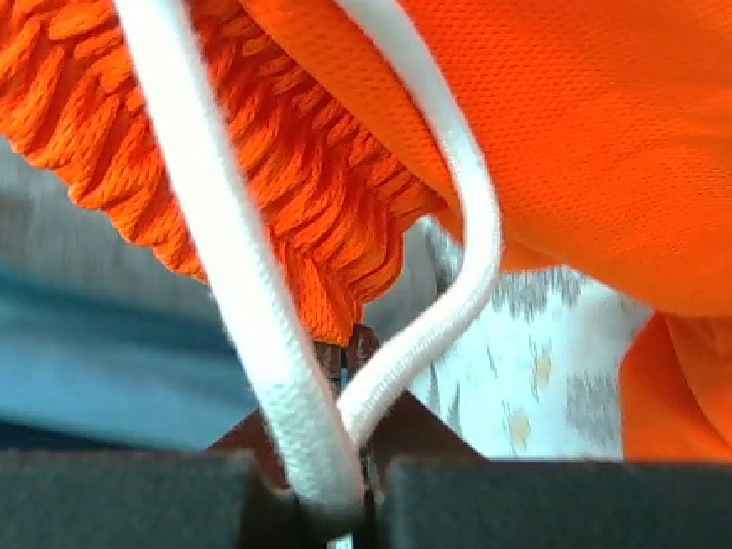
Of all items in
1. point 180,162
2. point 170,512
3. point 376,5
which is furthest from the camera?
point 376,5

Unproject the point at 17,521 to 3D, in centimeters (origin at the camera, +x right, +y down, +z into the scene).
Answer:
(-1.7, 1.2, 3.2)

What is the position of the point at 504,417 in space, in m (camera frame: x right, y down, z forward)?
(0.077, 0.079, 0.370)

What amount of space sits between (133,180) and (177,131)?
5.5 centimetres

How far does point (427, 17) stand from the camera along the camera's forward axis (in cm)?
10.9

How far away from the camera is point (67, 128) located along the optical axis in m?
0.11

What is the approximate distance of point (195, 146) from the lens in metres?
0.07

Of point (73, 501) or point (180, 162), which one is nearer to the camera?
point (73, 501)

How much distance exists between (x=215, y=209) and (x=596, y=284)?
1.023ft

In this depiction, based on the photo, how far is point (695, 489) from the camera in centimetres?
3.4

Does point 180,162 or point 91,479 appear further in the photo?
point 180,162

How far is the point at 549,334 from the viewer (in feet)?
1.19

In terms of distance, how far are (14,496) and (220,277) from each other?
0.129ft

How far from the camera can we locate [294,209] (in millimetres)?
127

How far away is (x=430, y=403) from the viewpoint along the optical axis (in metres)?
0.41

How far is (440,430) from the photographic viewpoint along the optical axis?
0.09 m

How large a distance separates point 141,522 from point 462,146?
92mm

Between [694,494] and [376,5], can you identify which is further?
[376,5]

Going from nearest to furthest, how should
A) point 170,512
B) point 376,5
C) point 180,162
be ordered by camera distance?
point 170,512 < point 180,162 < point 376,5

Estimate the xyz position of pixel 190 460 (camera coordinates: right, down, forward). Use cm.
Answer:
(-0.9, 1.0, 3.4)

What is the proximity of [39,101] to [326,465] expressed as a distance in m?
0.08

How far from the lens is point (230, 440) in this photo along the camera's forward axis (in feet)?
0.28
